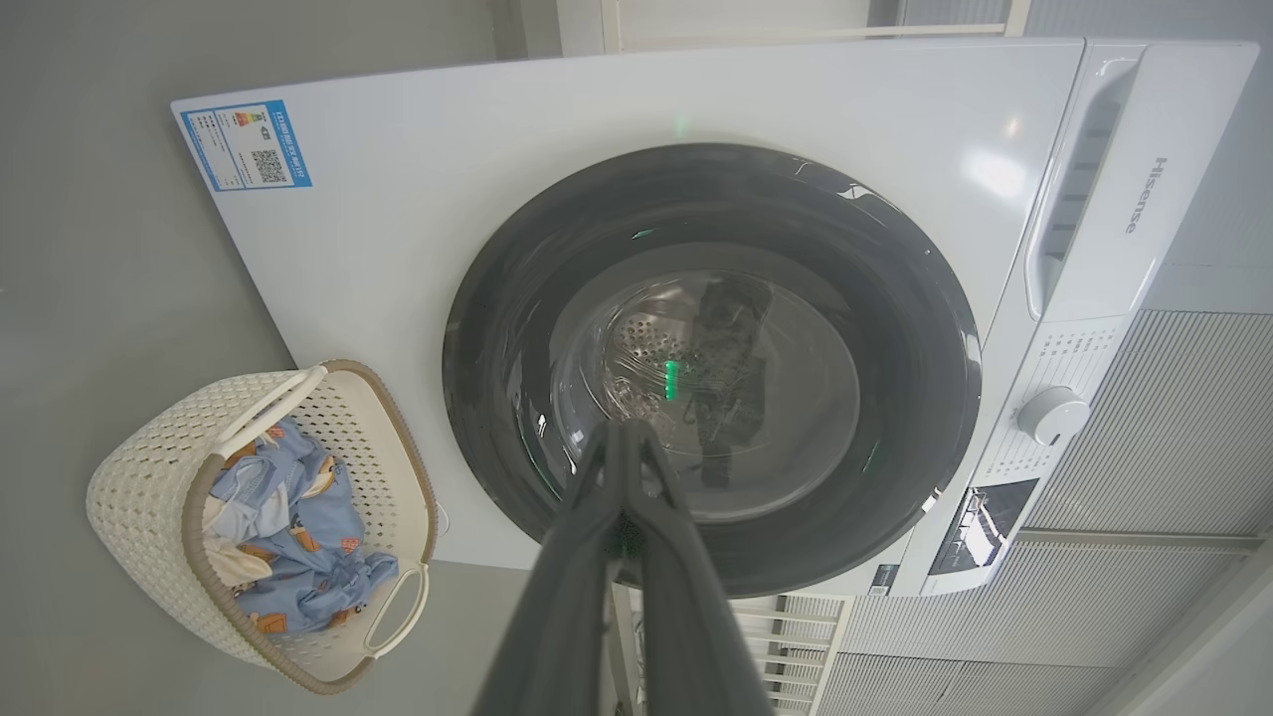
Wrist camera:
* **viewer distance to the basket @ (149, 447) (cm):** 34
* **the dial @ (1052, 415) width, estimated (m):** 0.05
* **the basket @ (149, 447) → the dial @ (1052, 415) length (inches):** 28
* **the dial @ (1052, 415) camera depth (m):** 0.41
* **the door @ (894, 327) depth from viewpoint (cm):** 38
